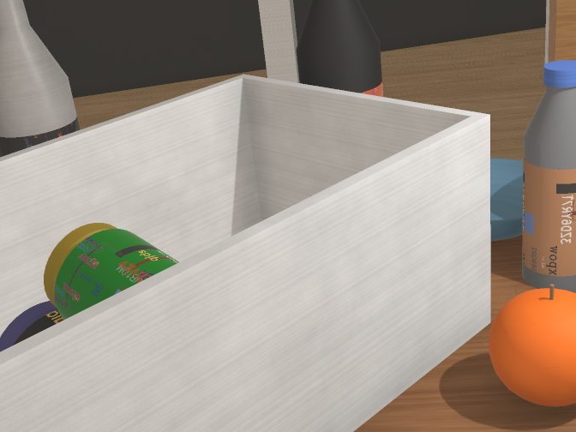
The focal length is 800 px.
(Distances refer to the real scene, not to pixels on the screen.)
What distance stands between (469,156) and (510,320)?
4.51 inches

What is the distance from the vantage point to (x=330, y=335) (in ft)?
1.589

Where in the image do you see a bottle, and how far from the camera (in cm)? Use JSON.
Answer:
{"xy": [561, 183], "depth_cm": 61.3}

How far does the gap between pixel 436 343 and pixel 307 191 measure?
20.0 centimetres

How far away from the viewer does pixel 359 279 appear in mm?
492

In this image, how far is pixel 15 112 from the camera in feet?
2.251

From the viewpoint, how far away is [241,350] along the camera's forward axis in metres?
0.432

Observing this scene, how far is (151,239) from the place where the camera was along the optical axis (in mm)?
688

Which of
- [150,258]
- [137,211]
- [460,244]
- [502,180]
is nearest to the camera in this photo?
[150,258]

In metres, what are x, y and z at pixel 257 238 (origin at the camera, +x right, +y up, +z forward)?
(-0.016, -0.012, 0.421)

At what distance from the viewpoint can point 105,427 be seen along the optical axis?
1.242ft

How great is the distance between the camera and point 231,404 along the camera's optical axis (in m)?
0.437

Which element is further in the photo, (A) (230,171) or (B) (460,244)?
(A) (230,171)

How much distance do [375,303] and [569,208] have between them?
0.207 m

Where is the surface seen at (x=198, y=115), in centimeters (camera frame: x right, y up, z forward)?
(-7.8, 8.8, 69.3)

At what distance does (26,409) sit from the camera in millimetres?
346

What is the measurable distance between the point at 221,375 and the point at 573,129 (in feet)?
1.112
